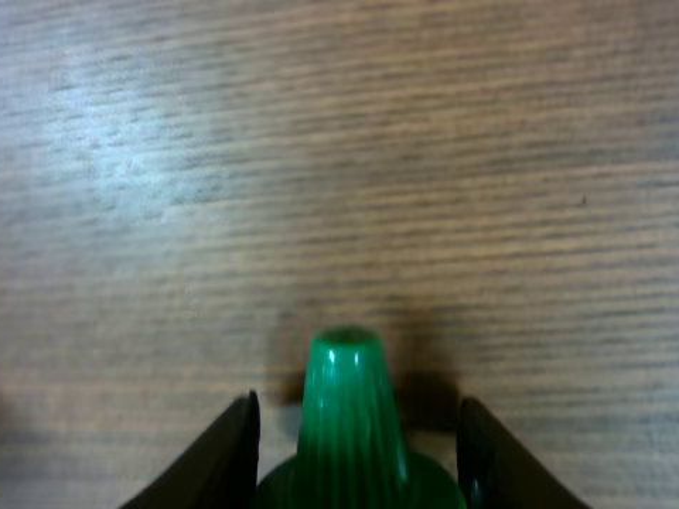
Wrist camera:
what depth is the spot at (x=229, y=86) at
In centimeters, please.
Roughly 9.3 centimeters from the viewpoint.
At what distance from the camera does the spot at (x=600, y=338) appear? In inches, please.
Roughly 3.6 inches from the viewpoint.
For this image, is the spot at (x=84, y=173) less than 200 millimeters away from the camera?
Yes.
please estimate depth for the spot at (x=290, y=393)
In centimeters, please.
The depth is 10.6 centimeters.
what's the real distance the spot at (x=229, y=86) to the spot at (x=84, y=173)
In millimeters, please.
My estimate is 39 millimeters.
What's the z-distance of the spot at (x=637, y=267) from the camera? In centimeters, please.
Its depth is about 8.7 centimeters.
